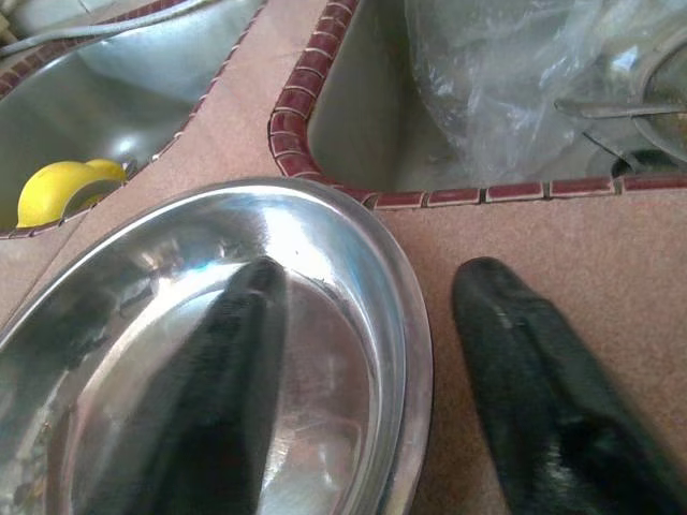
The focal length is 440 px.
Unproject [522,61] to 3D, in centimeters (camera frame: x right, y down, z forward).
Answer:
(13.8, -14.7, 33.4)

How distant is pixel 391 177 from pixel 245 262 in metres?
0.216

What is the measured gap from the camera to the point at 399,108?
36.3 cm

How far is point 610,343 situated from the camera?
100mm

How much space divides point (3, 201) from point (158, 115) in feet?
0.687

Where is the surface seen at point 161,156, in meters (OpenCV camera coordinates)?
(-0.104, -0.055, 0.247)

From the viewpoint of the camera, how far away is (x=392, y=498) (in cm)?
7.2

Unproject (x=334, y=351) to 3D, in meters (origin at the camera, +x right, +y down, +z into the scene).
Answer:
(-0.003, 0.030, 0.131)

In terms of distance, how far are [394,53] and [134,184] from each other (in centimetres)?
22.6

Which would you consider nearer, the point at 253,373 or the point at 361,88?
the point at 253,373

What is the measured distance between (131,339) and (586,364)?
157 millimetres

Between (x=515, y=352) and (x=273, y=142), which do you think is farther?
(x=273, y=142)

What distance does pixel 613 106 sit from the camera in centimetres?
30.0

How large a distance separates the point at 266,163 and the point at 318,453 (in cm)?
12.9

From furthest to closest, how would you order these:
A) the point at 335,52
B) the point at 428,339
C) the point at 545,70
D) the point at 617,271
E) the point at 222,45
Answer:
the point at 222,45
the point at 545,70
the point at 335,52
the point at 617,271
the point at 428,339

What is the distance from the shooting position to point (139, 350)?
16.5cm

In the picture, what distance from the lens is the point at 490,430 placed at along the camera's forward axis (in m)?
0.085

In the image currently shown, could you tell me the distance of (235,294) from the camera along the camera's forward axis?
86 millimetres

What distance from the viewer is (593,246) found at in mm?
117

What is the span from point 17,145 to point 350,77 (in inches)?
18.67

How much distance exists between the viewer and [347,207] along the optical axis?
0.125 meters

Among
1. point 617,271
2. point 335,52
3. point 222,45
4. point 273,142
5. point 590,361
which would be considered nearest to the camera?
point 590,361

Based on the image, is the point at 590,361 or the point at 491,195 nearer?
the point at 590,361
